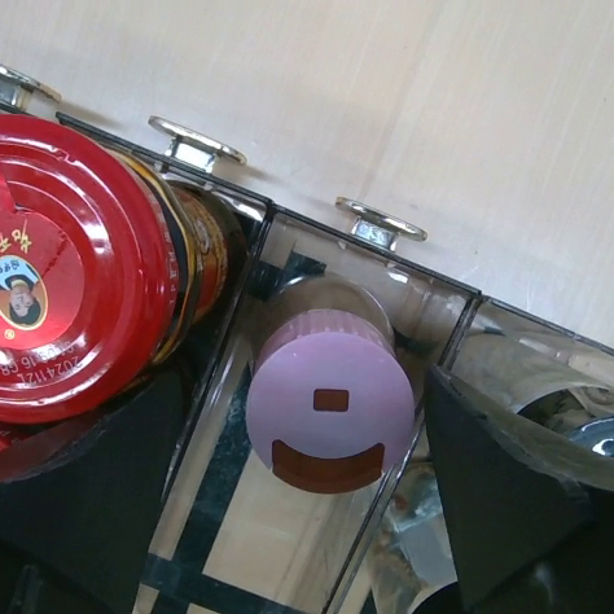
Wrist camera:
**Tearing strips off a print of this image starting at its top, which of the red-lidded jar at x=25, y=266 or the pink-capped jar at x=329, y=417 is torn away first?
[A] the red-lidded jar [B] the pink-capped jar**
[A]

**To keep clear of the red-lidded jar at x=25, y=266, which way should the gripper head, right or left, from the camera's view?
[A] right [B] left**
[A]

**Would a sideways shift to the camera's left take the gripper away from or toward the red-lidded jar at x=25, y=266?
[A] toward [B] away from**
[A]

**Turn the image a quarter turn counterclockwise. Which of the red-lidded jar at x=25, y=266 or the pink-capped jar at x=329, y=417 would then be further left?
[A] the red-lidded jar [B] the pink-capped jar**
[A]

